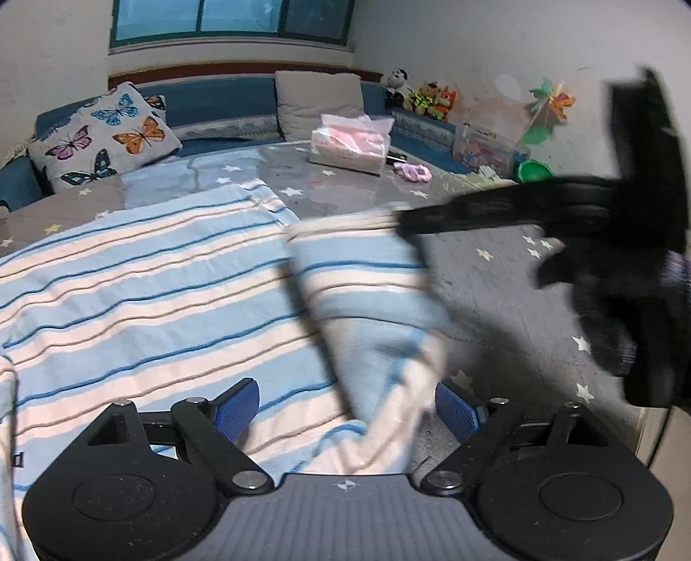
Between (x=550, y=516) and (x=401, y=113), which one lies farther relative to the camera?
(x=401, y=113)

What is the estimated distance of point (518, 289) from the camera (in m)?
0.323

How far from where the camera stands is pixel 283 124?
5.781ft

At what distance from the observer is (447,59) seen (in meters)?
1.862

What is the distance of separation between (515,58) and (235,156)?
1.931m

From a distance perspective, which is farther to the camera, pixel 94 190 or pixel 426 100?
pixel 426 100

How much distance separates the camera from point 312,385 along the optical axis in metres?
0.192

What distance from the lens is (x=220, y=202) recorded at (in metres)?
0.359

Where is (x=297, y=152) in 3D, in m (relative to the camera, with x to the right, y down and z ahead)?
(-0.085, -0.226, 0.555)

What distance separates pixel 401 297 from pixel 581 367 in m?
0.200

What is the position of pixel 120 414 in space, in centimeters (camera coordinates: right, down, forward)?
(-6.6, 3.7, 7.5)

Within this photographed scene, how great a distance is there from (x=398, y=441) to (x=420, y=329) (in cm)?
6.5

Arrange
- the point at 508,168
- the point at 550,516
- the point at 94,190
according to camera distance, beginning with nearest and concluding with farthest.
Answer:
the point at 550,516
the point at 94,190
the point at 508,168

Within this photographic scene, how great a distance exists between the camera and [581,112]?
129.3 cm

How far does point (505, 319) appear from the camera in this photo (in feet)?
0.915

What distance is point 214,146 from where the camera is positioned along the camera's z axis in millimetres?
1493

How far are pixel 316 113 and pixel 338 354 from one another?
6.193ft

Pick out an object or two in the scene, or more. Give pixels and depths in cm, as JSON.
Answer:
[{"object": "bed", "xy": [503, 293], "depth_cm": 31.2}]
